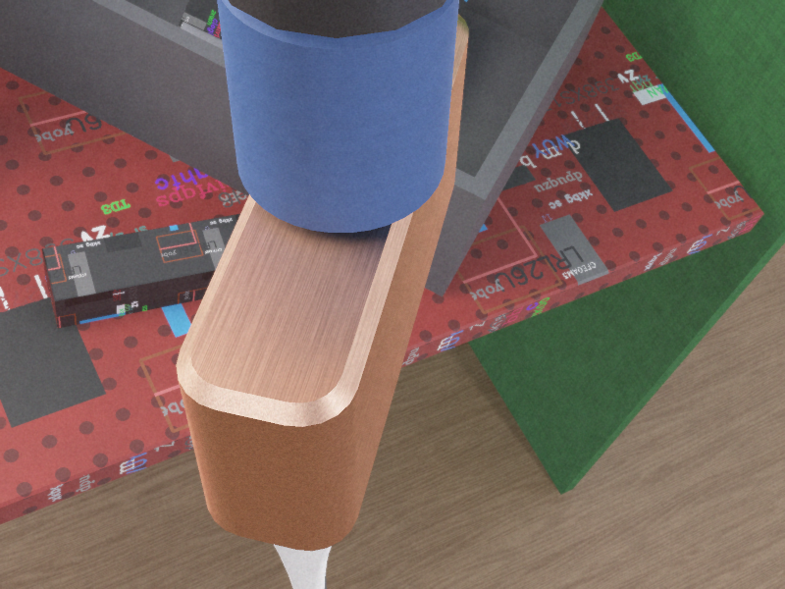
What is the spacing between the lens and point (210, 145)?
0.806 meters

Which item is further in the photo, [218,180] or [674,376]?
[674,376]

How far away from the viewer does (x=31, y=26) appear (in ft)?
2.608

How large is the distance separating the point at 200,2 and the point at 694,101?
46.2cm

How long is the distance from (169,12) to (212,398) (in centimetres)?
75.9

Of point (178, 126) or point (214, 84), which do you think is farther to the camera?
point (178, 126)

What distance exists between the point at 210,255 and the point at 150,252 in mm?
40

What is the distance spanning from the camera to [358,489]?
24.8cm

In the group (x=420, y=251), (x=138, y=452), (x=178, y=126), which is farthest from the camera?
(x=178, y=126)

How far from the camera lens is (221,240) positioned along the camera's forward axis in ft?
2.502

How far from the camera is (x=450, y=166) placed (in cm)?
30.4

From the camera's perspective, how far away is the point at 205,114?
782 millimetres

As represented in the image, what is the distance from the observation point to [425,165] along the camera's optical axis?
0.748ft

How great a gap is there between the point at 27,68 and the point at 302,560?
639mm

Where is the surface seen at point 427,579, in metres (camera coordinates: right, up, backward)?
(0.043, -0.353, -1.371)

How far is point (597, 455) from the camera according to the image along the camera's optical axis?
136.8 cm

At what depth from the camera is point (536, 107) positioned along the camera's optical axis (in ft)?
2.532

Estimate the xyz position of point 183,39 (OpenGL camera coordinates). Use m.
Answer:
(-0.140, 0.171, -0.742)

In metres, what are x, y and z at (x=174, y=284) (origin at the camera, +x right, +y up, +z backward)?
(-0.147, 0.007, -0.747)

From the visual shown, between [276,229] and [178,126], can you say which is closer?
[276,229]

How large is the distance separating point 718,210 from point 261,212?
74.3cm

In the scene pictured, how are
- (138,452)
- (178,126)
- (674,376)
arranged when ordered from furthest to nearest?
(674,376) > (178,126) > (138,452)

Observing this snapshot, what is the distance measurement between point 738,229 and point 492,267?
23.5cm
